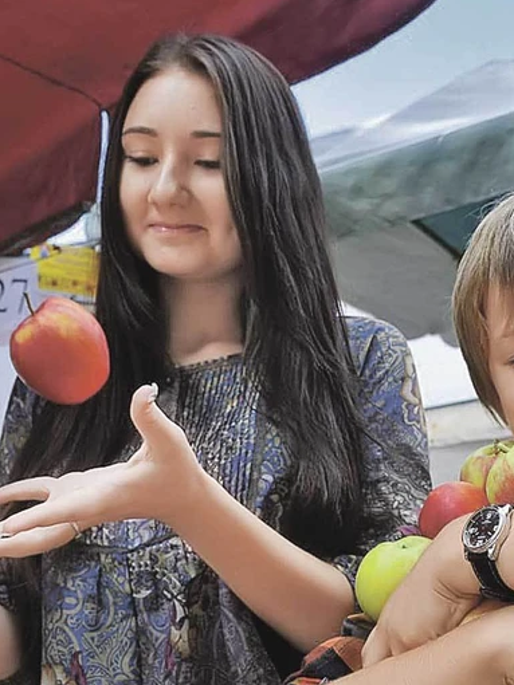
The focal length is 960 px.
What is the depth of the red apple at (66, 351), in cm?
127.9
